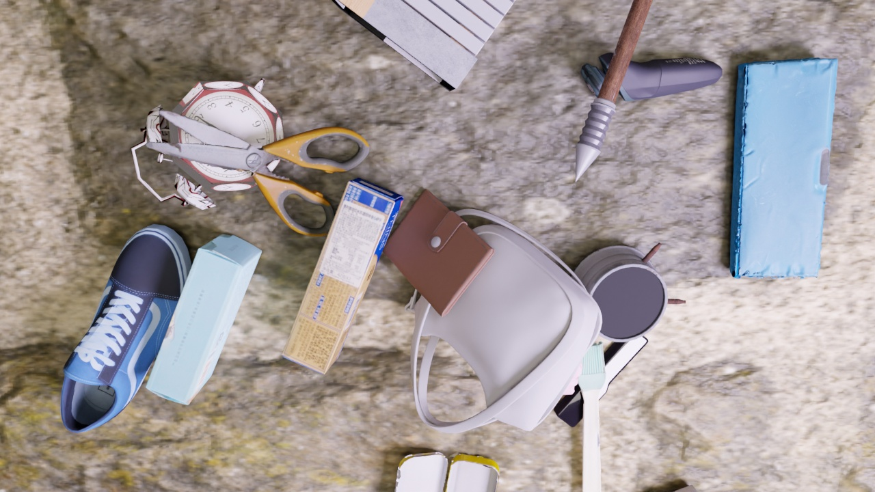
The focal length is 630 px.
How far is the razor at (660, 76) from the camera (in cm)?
64.3
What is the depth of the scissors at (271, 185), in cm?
61.4
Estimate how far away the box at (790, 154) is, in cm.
66.2
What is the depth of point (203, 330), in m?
0.65
